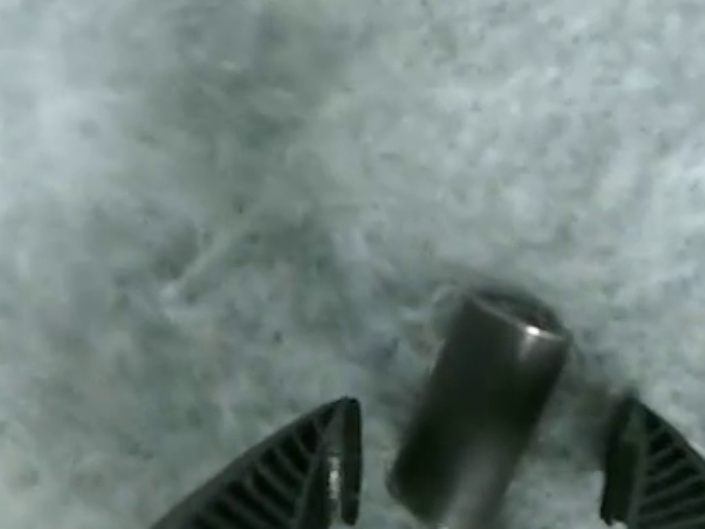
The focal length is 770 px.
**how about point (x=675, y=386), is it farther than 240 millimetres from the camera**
No

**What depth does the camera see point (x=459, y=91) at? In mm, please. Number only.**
124

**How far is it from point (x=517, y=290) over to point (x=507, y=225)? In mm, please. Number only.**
10

